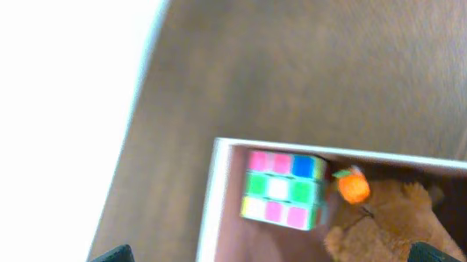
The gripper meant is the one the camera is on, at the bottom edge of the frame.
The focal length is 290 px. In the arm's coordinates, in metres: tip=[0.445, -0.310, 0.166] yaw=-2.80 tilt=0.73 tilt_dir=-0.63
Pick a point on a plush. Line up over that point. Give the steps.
Plush: pixel (377, 226)
Going straight down, the gripper lands at: (341, 229)
Error right in the picture ≈ 0.023 m
Error up in the picture ≈ 0.003 m
Picture right, in the arm's axes = (cos(yaw), sin(yaw)) = (cos(-2.80), sin(-2.80)) = (-0.942, -0.335)
Picture up, in the arm's axes = (-sin(yaw), cos(yaw)) = (0.335, -0.942)
Move = error right × picture right + error up × picture up = 0.023 × (-0.942, -0.335) + 0.003 × (0.335, -0.942) = (-0.021, -0.011) m
Goal = tip + move = (0.445, -0.310) + (-0.021, -0.011) = (0.424, -0.321) m
Distance to move = √((-0.021)² + (-0.011)²) = 0.024 m
Lined up before the move (within 0.02 m)? 0.024 ≥ 0.02, so no
